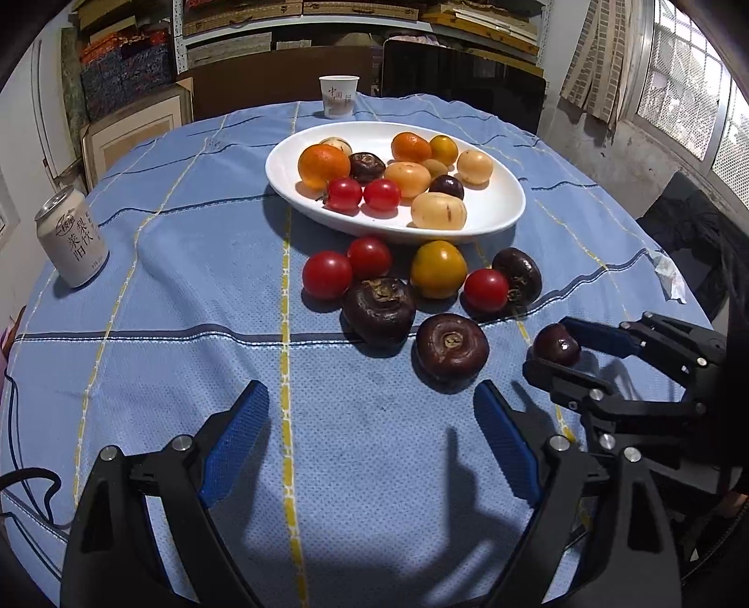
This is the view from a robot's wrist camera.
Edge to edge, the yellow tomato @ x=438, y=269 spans 3.5 centimetres.
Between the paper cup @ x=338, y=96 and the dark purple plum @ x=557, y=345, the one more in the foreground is the dark purple plum.
